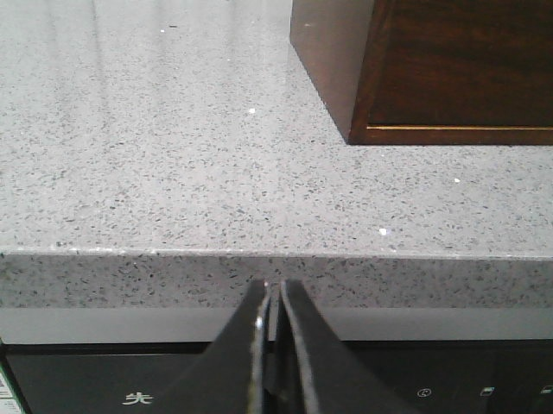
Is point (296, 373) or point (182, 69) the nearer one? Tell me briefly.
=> Of point (296, 373) and point (182, 69), the shallower in depth is point (296, 373).
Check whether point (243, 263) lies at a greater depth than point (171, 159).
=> no
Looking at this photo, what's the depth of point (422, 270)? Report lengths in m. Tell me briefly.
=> From the viewpoint of this photo, point (422, 270) is 0.195 m away.
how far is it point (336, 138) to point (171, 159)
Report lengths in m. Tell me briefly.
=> The straight-line distance between point (336, 138) and point (171, 159) is 0.106 m.
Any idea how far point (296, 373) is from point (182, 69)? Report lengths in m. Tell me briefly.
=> Between point (296, 373) and point (182, 69), the distance is 0.335 m.
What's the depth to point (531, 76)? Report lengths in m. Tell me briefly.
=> The range from the camera to point (531, 76) is 0.267 m.
